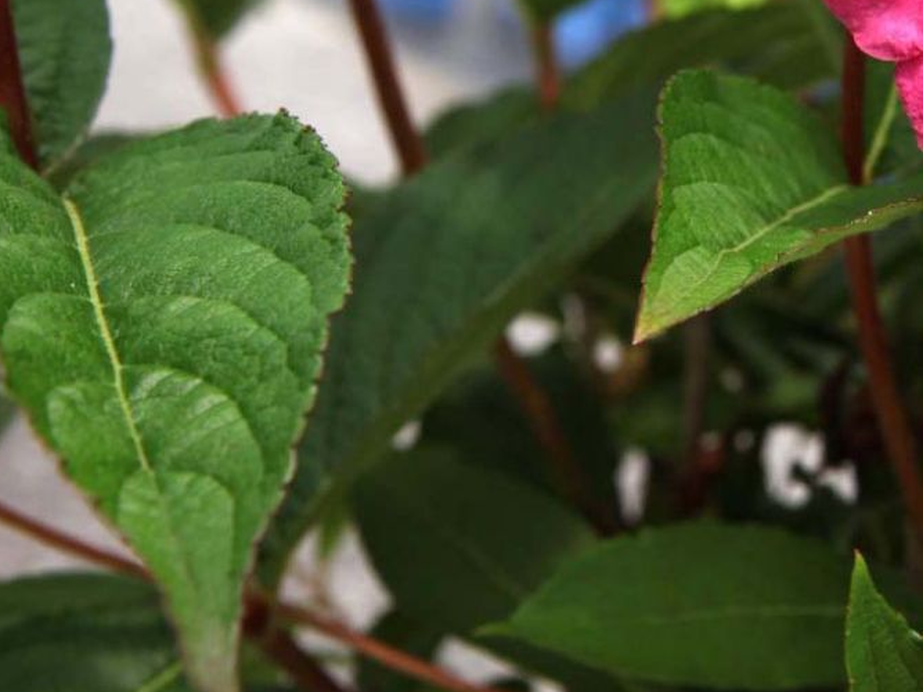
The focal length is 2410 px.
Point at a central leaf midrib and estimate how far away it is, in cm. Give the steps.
Position in the image: (105, 331)
Edges: (64, 198), (150, 472)
Size in pixels = √((150 - 64)² + (472 - 198)²) = 287 px
True size ≈ 2.9 cm
Distance from the camera = focal length × true size / size in pixels = 2410 × 2.9 / 287 = 24.4 cm
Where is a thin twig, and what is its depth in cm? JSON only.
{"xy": [252, 609], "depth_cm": 30.9}
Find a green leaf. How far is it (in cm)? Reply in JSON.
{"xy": [148, 325], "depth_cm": 23.8}
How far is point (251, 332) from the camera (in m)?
0.23
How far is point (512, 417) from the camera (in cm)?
42.3
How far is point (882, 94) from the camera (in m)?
0.29
